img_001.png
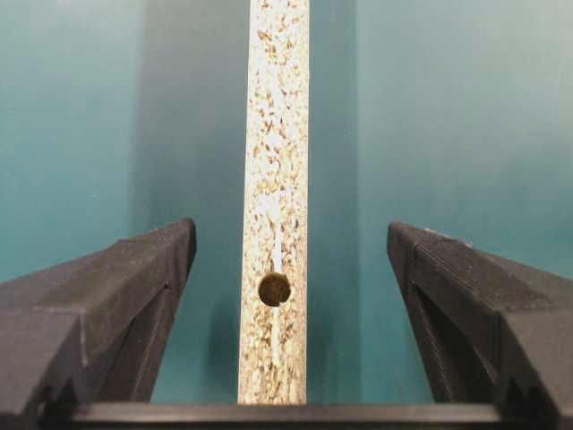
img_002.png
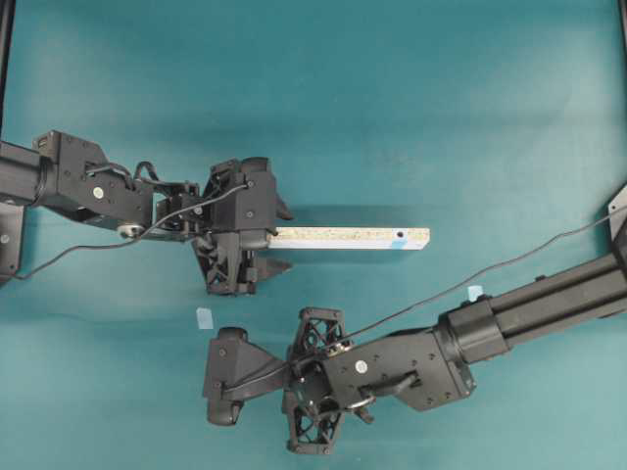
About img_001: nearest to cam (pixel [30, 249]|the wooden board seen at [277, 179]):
the wooden board seen at [277, 179]
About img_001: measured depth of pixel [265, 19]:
0.145 meters
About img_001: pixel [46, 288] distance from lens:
0.108 meters
